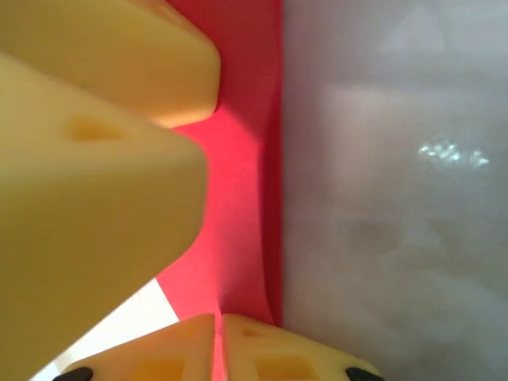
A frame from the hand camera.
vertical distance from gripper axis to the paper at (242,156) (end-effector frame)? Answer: Up 0.046 metres.
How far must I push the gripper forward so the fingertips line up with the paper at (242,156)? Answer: 0.006 metres.
